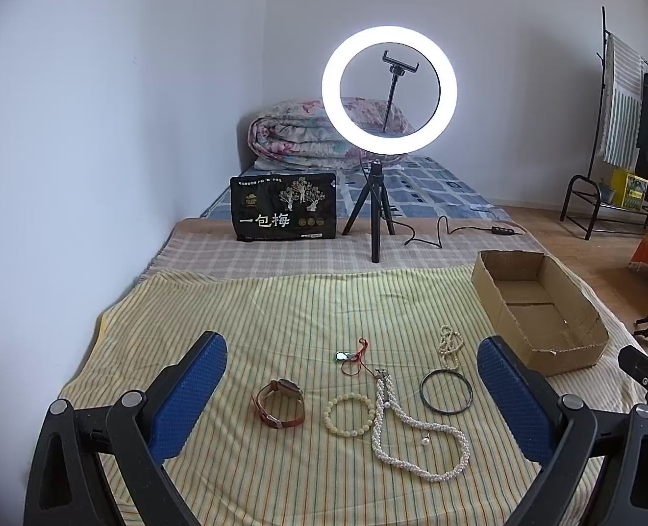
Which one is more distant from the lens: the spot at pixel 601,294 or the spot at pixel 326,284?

The spot at pixel 601,294.

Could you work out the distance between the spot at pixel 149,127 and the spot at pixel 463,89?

About 173.3 cm.

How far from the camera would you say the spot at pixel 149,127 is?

About 52.8 cm.

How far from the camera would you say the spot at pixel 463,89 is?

About 148.2 cm.

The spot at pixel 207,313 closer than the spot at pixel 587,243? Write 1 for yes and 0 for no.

1

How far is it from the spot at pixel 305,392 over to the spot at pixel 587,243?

About 200.1 cm.

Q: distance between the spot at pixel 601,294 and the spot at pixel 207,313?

About 153.5 cm.

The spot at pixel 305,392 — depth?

About 34.0 cm.

